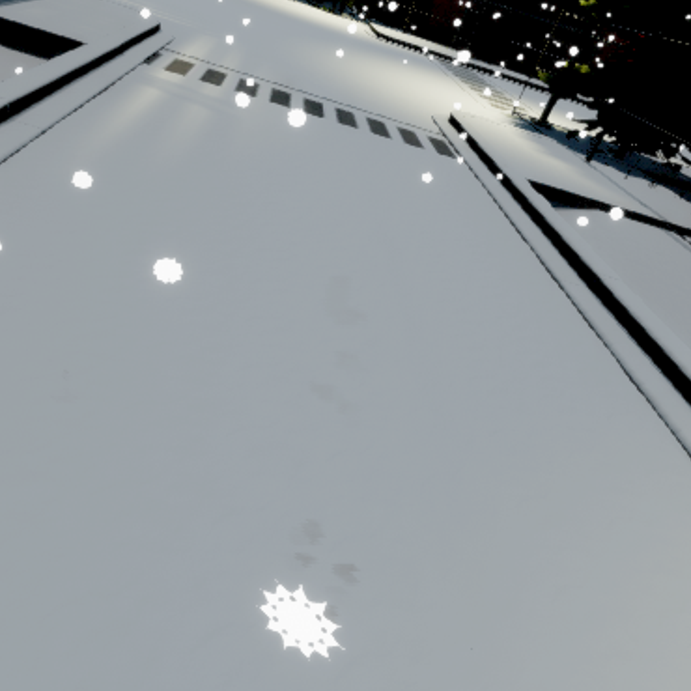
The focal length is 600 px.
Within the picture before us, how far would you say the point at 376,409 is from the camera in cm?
444

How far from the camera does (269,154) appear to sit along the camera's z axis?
8407mm

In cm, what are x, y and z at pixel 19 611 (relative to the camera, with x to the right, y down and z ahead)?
(-137, 110, 247)

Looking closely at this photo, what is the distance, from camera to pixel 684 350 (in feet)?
21.7

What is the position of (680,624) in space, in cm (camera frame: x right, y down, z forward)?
(187, 156, 389)

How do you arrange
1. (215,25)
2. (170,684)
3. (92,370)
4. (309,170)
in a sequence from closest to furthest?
(170,684)
(92,370)
(309,170)
(215,25)

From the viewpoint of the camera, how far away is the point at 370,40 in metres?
26.7

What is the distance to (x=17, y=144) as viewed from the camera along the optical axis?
5709 mm

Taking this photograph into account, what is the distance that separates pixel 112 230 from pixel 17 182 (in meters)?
1.13

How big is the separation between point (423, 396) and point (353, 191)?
4.35m

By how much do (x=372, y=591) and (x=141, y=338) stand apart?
2.19 meters

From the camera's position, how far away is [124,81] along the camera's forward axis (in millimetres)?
9017

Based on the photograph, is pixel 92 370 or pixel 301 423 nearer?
pixel 92 370

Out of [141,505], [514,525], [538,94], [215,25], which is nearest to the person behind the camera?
[141,505]

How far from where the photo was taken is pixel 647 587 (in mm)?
4034

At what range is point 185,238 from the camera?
548 cm

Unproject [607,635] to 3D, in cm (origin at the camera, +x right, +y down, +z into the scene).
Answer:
(136, 152, 360)

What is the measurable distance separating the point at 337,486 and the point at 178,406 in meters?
1.09

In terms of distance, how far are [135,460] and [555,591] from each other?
2.47m

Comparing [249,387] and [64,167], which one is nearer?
[249,387]

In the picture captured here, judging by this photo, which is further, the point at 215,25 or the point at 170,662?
the point at 215,25

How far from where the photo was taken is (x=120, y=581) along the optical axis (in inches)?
107

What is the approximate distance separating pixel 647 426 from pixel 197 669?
14.7ft
